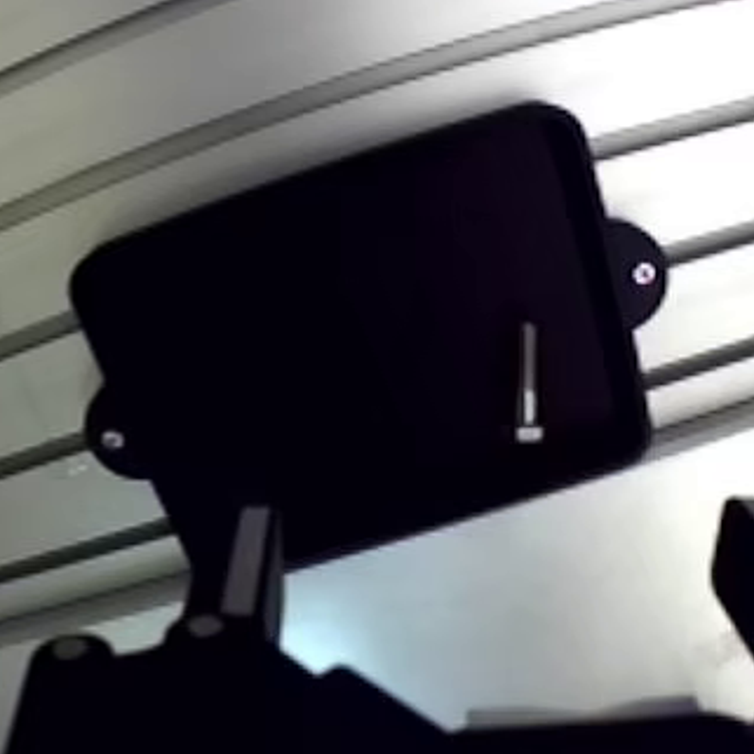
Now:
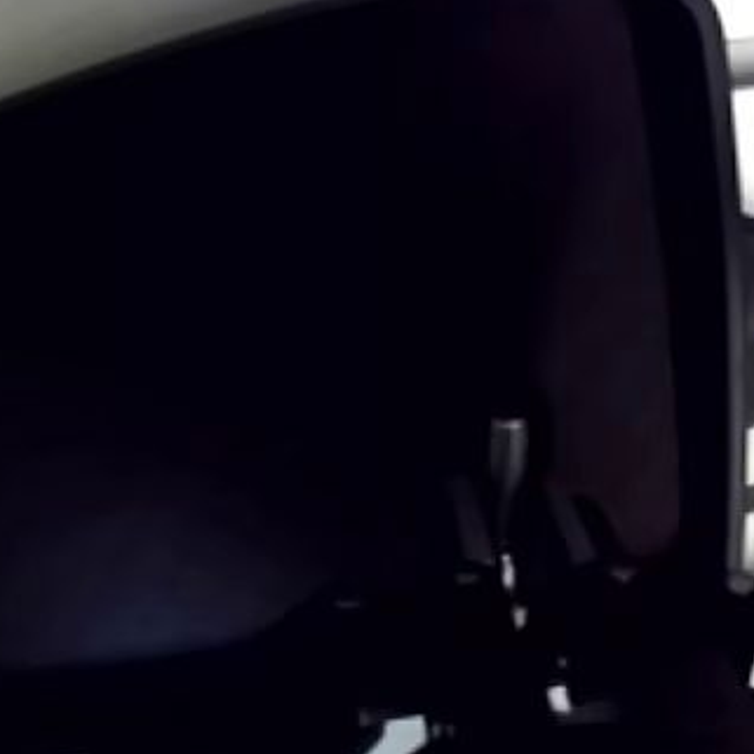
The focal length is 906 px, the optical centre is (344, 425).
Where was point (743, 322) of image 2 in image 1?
[618, 276]
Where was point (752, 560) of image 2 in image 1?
[663, 419]
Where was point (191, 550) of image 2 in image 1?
[360, 405]
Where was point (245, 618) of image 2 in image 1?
[387, 447]
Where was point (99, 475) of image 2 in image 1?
[316, 363]
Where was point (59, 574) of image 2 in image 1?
[289, 425]
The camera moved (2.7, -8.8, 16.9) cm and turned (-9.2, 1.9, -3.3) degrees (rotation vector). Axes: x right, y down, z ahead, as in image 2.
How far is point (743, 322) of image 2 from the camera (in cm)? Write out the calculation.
Match in image 1: (618, 276)
Lens distortion: too large to triangulate
Depth by eye ≈ 15.2 cm
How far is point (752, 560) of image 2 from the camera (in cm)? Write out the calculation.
Match in image 1: (663, 419)
Lens distortion: too large to triangulate
Depth by eye ≈ 20.4 cm
